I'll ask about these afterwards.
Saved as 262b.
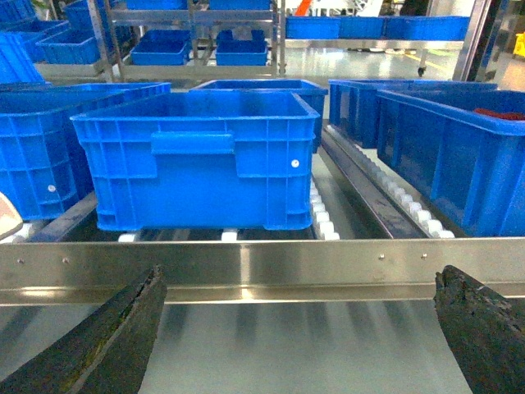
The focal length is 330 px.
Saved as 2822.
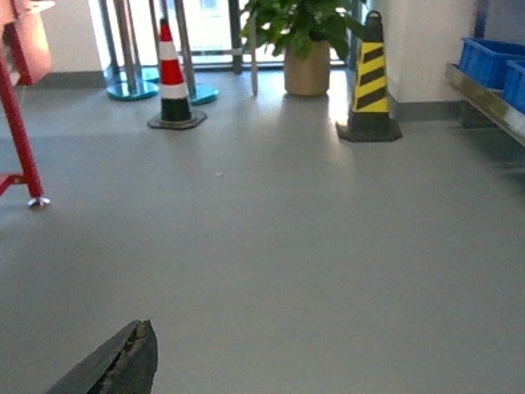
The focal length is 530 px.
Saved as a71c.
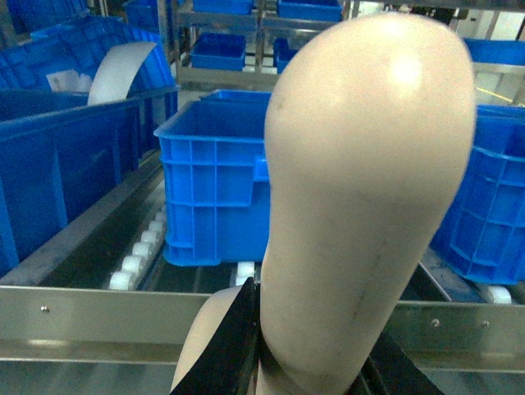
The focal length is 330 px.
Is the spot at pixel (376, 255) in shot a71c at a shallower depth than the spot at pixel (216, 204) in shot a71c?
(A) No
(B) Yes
(B) Yes
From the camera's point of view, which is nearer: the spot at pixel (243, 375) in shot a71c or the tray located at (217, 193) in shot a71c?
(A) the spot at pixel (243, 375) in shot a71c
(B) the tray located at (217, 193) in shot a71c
(A) the spot at pixel (243, 375) in shot a71c
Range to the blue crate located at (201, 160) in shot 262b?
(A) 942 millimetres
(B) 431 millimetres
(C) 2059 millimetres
(B) 431 millimetres
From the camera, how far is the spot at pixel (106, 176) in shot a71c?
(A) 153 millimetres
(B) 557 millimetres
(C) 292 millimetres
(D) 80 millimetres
(B) 557 millimetres
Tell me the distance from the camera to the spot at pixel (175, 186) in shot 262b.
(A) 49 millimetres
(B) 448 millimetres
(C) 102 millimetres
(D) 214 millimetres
(B) 448 millimetres
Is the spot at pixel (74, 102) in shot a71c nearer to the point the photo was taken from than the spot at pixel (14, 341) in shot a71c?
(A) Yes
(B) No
(B) No
